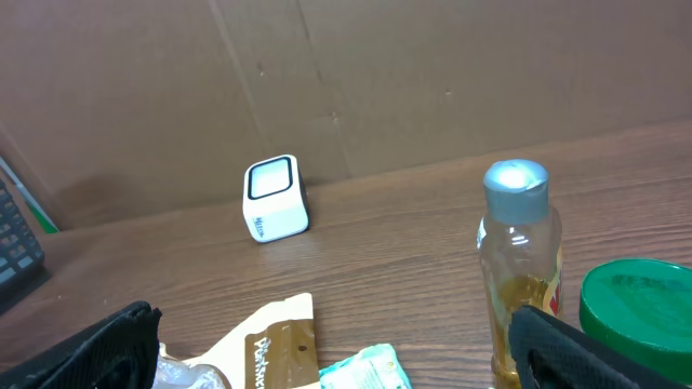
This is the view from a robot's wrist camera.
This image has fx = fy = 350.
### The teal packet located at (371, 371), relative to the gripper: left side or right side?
Should be right.

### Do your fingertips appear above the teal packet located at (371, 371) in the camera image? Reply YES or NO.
YES.

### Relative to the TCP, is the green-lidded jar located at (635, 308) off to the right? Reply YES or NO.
YES

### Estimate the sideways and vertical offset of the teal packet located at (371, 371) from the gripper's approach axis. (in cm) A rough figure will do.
The sideways and vertical offset from the gripper's axis to the teal packet located at (371, 371) is 2 centimetres right and 16 centimetres down.

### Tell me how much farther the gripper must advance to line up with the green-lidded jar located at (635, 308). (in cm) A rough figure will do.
7 centimetres forward.

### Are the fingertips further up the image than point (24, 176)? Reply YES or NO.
NO.

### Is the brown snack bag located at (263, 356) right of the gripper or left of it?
Hmm, left.

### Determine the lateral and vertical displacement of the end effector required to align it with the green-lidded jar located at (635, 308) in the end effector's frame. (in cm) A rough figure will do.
The gripper should go 15 centimetres right and 6 centimetres down.

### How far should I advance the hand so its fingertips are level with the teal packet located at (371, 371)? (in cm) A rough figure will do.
11 centimetres ahead.

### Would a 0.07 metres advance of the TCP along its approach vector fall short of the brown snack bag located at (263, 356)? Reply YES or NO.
YES

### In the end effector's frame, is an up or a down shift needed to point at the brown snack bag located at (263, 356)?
In the gripper frame, pointing straight at the brown snack bag located at (263, 356) requires the gripper to move down.

